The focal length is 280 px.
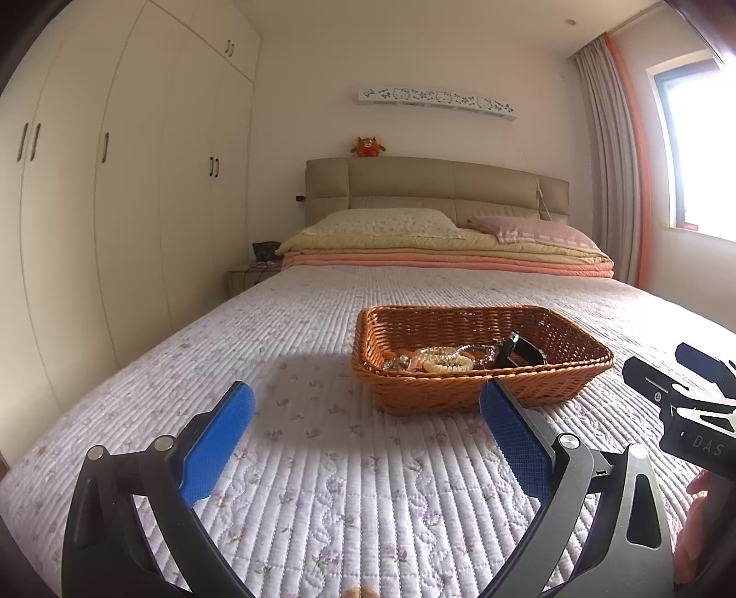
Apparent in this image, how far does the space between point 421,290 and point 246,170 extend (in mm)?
1756

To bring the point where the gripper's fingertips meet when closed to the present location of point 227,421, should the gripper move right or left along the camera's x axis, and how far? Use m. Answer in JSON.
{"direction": "left", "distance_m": 0.050}

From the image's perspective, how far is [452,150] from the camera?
1710 millimetres

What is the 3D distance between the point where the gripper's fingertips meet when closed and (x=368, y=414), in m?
0.15

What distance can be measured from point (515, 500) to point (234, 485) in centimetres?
20.8

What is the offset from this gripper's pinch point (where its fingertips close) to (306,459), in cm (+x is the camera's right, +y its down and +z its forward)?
(-4.9, 9.1, 7.0)

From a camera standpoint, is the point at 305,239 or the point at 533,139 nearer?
the point at 305,239

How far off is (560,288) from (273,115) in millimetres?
2138

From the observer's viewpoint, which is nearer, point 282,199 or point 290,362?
point 290,362

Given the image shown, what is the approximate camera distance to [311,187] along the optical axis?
5.642 ft

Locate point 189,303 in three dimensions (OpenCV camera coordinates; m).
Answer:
(-0.962, -0.006, 1.318)

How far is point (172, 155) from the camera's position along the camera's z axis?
101.4 cm

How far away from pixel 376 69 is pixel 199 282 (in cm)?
190.9

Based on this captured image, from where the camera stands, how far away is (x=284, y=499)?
0.521 feet

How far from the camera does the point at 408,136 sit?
1708 mm

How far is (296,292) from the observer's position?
2.397 feet

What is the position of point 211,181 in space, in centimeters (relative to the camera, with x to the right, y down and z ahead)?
(-94.5, -74.3, 141.5)

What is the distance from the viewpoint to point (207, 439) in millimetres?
71

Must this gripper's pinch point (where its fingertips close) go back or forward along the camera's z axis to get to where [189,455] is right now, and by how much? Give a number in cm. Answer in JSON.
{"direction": "back", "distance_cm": 7.1}

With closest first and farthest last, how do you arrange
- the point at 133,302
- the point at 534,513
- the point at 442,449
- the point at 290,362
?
the point at 534,513 < the point at 442,449 < the point at 290,362 < the point at 133,302

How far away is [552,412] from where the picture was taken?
0.24 meters

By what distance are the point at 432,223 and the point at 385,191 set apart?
57.1 centimetres

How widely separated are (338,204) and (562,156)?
5.973 feet

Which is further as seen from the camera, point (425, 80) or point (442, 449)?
point (425, 80)

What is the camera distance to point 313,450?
0.21 metres

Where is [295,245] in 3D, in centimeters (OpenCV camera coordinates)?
(-31.8, -25.8, 120.5)

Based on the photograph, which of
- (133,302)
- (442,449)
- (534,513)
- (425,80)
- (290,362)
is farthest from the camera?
(425,80)
